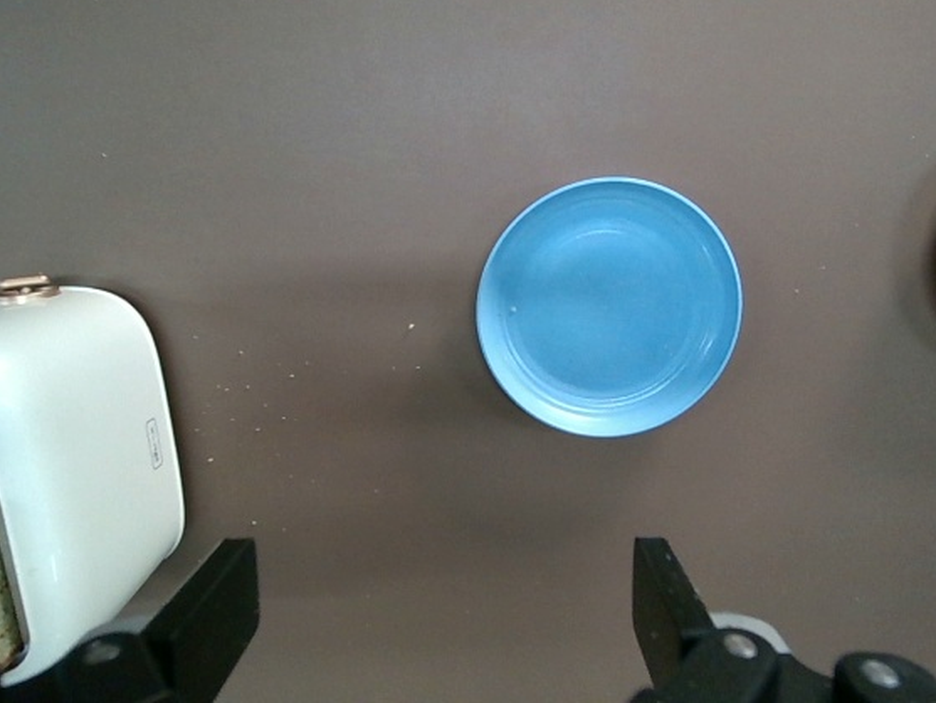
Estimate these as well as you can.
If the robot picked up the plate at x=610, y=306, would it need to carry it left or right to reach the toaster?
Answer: left
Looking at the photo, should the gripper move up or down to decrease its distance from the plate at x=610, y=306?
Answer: up
